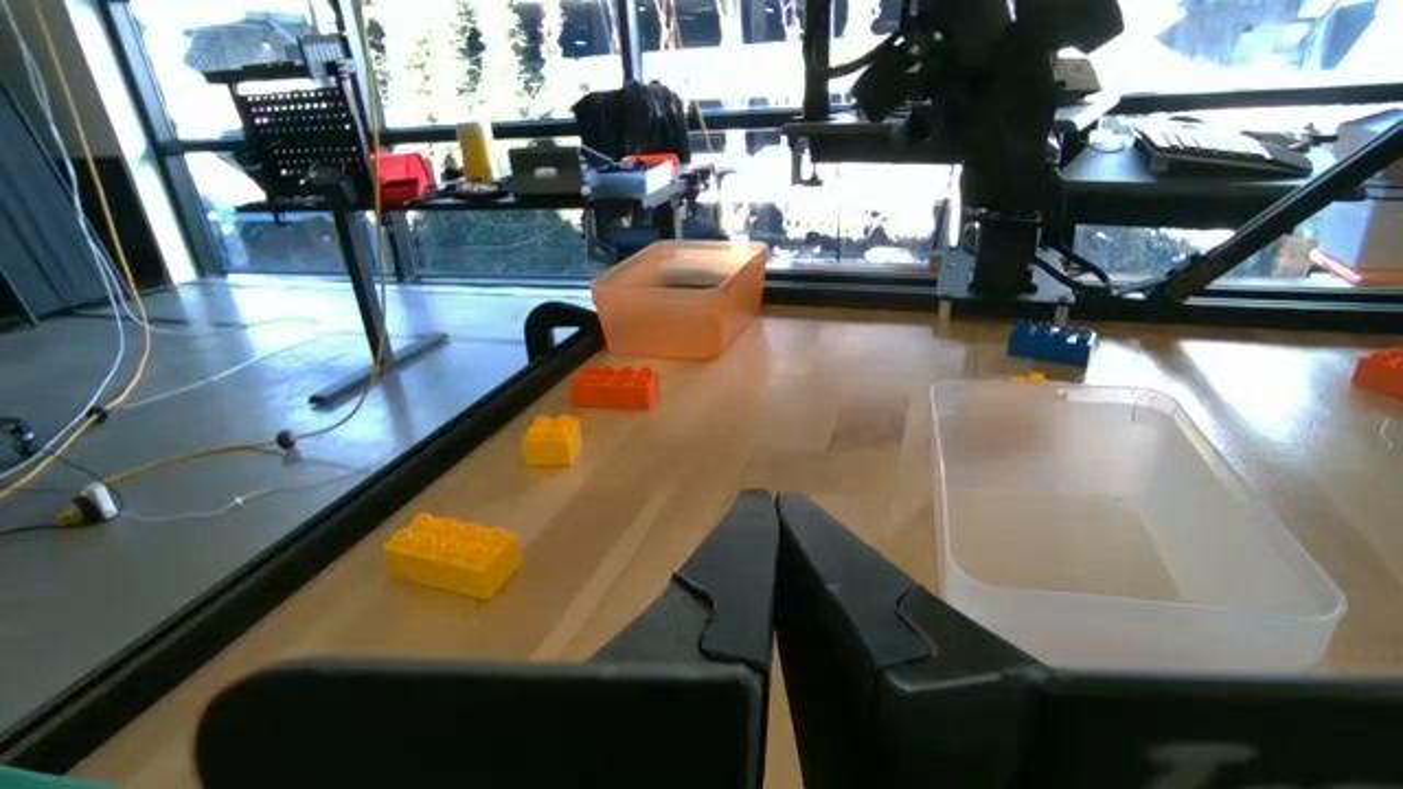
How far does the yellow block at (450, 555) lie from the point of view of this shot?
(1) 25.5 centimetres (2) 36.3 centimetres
2
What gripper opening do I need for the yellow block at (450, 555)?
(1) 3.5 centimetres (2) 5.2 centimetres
1
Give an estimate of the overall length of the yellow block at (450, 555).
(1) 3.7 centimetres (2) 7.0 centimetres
2
